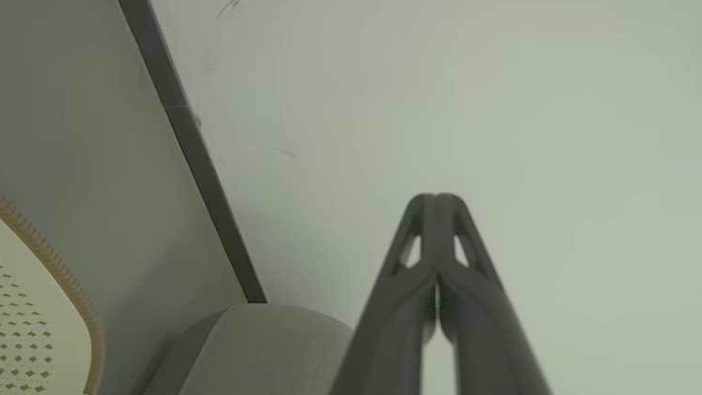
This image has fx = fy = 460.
> is the camera less than 90 cm away from point (655, 130)
(yes/no)
yes
> is the camera less than 100 cm away from point (436, 168)
(yes/no)
yes
> is the camera less than 90 cm away from point (663, 76)
(yes/no)
yes
> is the camera less than 30 cm away from point (115, 312)
(yes/no)
no
> is the camera less than 30 cm away from point (44, 376)
(yes/no)
no
> is the camera less than 110 cm away from point (72, 76)
(yes/no)
yes
> Distance from point (663, 76) to point (436, 168) (centimeters)? Digits only.
42.3
> Less than 40 cm between the lens and point (223, 65)? (yes/no)
no
